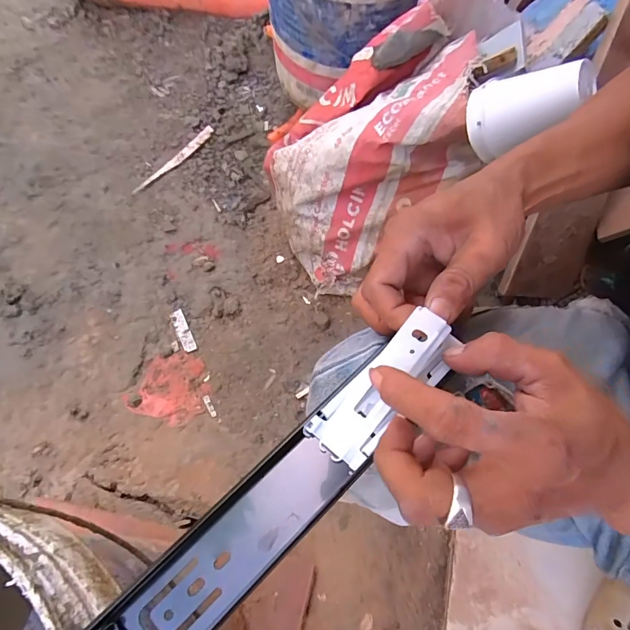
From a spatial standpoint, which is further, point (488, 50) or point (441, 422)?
point (488, 50)

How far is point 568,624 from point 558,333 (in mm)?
381

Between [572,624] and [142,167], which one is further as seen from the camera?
[142,167]

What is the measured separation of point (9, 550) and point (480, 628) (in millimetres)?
482

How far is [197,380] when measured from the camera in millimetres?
699

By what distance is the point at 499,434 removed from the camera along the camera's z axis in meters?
0.15

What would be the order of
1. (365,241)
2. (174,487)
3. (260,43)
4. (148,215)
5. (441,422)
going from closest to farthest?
(441,422)
(174,487)
(365,241)
(148,215)
(260,43)

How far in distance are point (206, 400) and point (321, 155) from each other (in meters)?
0.42

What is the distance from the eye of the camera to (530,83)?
41.1cm

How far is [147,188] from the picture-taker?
2.956 feet

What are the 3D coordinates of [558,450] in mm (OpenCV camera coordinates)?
(102, 57, 153)

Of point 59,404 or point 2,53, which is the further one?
point 2,53

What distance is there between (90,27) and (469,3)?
3.307ft

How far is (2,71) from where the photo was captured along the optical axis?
114.3cm

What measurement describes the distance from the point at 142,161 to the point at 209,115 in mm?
183

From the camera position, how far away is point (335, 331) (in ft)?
2.31

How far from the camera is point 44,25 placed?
1229 mm

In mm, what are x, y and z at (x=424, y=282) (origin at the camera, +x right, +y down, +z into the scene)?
(75, -20, 270)

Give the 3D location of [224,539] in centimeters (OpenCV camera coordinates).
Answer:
(-4.5, 11.6, 20.0)

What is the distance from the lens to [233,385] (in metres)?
0.68

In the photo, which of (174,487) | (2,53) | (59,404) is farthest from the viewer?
(2,53)

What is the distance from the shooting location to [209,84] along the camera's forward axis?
3.339 ft

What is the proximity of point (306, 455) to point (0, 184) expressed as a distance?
103.8 centimetres
